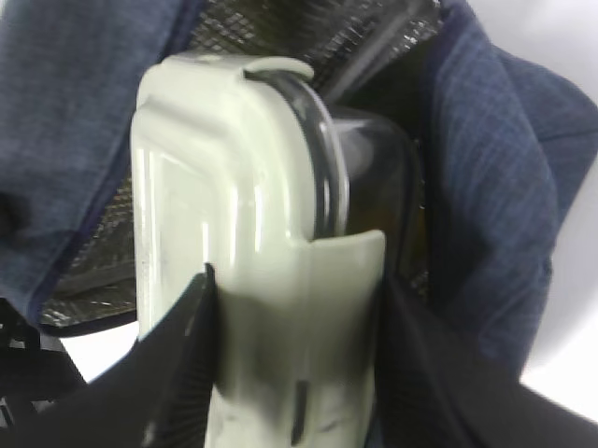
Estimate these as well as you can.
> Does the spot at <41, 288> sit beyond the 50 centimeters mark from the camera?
no
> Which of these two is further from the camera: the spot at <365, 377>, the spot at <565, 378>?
Of the spot at <365, 377> and the spot at <565, 378>, the more distant from the viewpoint is the spot at <565, 378>.
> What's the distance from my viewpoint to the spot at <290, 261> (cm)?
The z-distance from the camera to the spot at <290, 261> is 9.8 centimeters.
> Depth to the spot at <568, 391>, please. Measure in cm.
Seen from the camera, the spot at <568, 391> lies at a depth of 21.0 centimeters.
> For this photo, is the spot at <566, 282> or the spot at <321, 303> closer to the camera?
Between the spot at <566, 282> and the spot at <321, 303>, the one that comes first in depth is the spot at <321, 303>.
